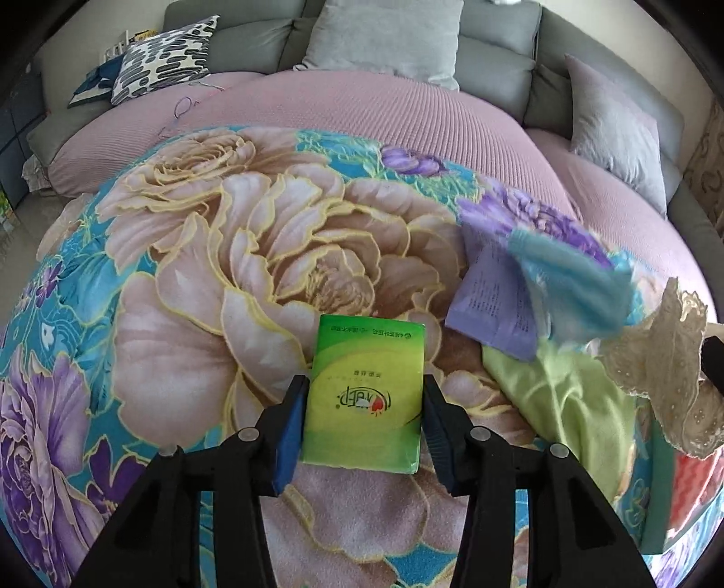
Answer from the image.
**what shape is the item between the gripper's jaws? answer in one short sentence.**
it's rectangular.

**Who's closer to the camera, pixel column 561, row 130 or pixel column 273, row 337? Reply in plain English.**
The nearer to the camera, of pixel column 561, row 130 and pixel column 273, row 337, is pixel column 273, row 337.

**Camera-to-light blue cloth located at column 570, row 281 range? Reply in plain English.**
The light blue cloth located at column 570, row 281 lies at roughly 119 mm from the camera.

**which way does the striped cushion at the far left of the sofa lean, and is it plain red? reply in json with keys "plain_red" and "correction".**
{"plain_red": false, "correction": "the cushion at the far left isn't striped or red, it has a black and white pattern, and it leans back against the sofa"}

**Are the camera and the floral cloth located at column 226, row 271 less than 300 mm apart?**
yes

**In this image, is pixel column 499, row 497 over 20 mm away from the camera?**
yes

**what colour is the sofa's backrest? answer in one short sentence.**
the backrest is grey.

